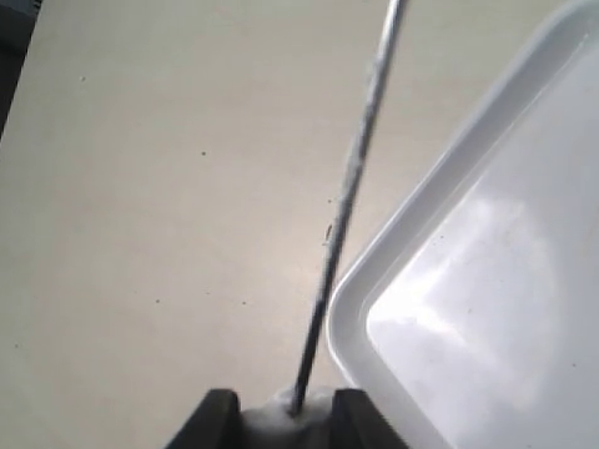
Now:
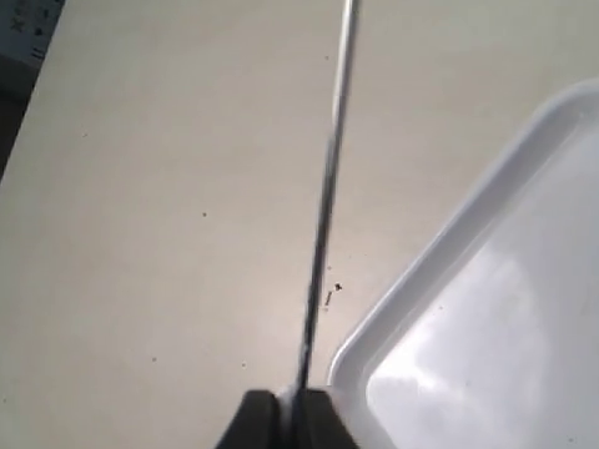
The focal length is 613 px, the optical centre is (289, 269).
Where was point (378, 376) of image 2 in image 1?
[378, 307]
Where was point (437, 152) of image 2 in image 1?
[440, 75]
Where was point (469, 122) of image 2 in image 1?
[474, 41]
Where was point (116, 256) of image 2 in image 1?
[118, 201]
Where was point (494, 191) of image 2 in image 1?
[498, 111]
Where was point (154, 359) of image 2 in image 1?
[157, 302]
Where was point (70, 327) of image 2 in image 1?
[76, 274]
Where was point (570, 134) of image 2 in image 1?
[580, 46]
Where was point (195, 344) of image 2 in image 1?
[197, 286]
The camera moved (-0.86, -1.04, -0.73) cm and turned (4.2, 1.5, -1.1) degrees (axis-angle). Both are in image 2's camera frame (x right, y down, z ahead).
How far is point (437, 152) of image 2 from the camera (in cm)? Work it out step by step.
Match in image 1: (440, 75)
Lens distortion: small
Corrected for the turn = (440, 75) rotated by (-4.2, -1.5, 1.1) degrees = (423, 127)
Shift in y = 127 - 152 = -25 px
Pixels from centre = 127 - 269 = -142 px
Depth = (focal length * move down - pixels from centre * move ahead) / shift = (613 * (-1.04) - (-142) * (-0.73)) / (-25) = (-637.52 - 103.66) / (-25) = -741.18 / (-25) = 29.6 cm
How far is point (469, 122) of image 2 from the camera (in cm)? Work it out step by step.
Match in image 1: (474, 41)
Lens distortion: small
Corrected for the turn = (474, 41) rotated by (-4.2, -1.5, 1.1) degrees = (456, 96)
Shift in y = 96 - 122 = -26 px
Pixels from centre = 96 - 269 = -173 px
Depth = (focal length * move down - pixels from centre * move ahead) / shift = (613 * (-1.04) - (-173) * (-0.73)) / (-26) = (-637.52 - 126.29) / (-26) = -763.81 / (-26) = 29.4 cm
